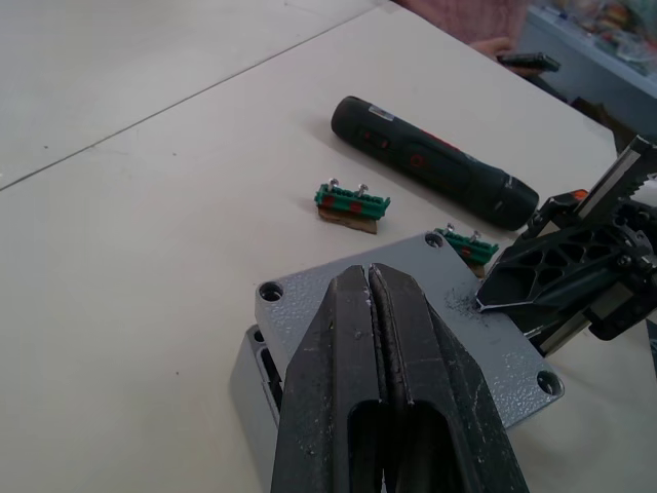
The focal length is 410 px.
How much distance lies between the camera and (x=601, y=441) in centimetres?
22.8

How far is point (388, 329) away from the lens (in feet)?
0.230

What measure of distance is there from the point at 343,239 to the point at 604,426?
0.627 feet

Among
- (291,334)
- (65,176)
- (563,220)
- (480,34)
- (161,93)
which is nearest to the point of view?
(291,334)

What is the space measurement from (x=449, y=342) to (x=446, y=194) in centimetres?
26.7

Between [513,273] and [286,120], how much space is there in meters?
0.228

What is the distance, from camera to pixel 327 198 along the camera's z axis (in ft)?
0.850

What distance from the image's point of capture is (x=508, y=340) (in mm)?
130

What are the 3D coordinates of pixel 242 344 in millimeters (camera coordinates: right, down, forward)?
(-41, 47, 191)

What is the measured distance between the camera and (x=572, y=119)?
1.848ft

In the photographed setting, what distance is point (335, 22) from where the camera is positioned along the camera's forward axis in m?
0.489

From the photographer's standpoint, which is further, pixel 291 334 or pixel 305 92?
pixel 305 92

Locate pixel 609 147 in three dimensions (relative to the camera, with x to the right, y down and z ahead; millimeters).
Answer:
(382, -134, 544)

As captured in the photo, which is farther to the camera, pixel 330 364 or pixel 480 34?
pixel 480 34

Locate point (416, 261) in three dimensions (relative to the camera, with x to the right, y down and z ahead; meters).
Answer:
(0.031, 0.006, 0.144)

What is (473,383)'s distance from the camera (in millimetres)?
62

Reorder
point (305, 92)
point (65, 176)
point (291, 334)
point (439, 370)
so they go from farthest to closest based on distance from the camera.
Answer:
point (305, 92) → point (65, 176) → point (291, 334) → point (439, 370)

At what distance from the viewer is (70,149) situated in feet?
0.761

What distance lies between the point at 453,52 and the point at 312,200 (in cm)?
42.5

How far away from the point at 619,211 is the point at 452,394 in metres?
0.155

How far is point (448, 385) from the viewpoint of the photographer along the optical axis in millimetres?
61

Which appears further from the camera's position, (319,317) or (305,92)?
(305,92)
